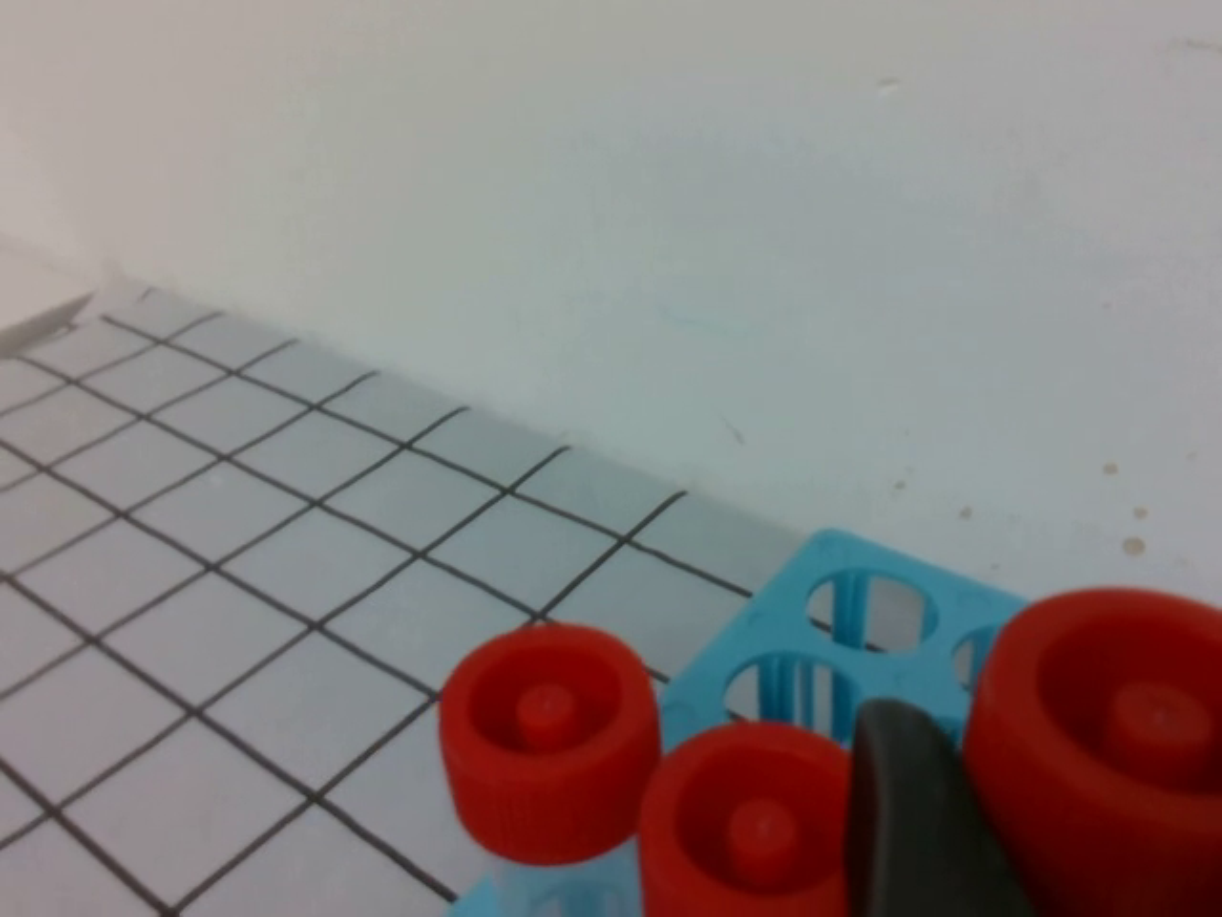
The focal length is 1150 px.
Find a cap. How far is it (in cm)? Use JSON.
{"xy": [548, 711], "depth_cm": 15.3}
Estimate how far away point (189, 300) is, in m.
0.48
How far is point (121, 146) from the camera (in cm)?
45.1
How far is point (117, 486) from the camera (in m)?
0.38
